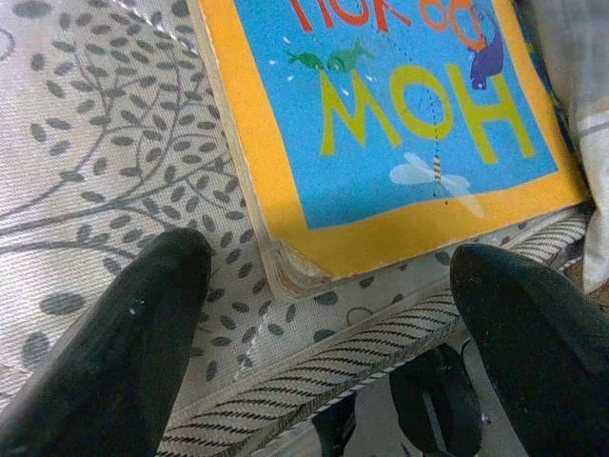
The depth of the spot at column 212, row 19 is 4.5 inches.
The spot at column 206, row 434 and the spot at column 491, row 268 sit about 3.0 inches from each other.
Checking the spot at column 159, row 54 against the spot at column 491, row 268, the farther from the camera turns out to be the spot at column 159, row 54.
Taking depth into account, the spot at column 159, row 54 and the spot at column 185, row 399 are 3.7 inches apart.
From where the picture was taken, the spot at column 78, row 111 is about 3.8 inches away.
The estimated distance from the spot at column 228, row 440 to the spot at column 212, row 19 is 4.6 inches.
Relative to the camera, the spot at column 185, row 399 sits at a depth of 3.7 inches.
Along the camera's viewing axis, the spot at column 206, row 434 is 3.6 inches out.
